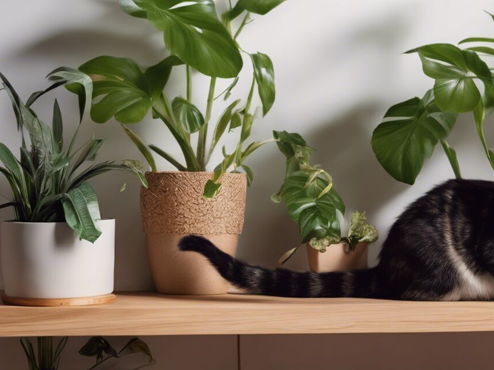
### Width of the textured beige pot near (187, 218) please. Tell me briefly.
The textured beige pot near (187, 218) measures 0.17 meters across.

### What depth would a depth sensor at the camera report for the black and white cat? Answer in a sentence.
From where the picture was taken, the black and white cat is about 1.29 meters away.

### Depth estimate for the textured beige pot near (187, 218), please. Answer in a sentence.
In this image, the depth of the textured beige pot near (187, 218) is roughly 1.33 meters.

### How long does the white ceramic pot near (56, 261) measure from end to end? Answer in a sentence.
The physical length of the white ceramic pot near (56, 261) comes to roughly 0.17 meters.

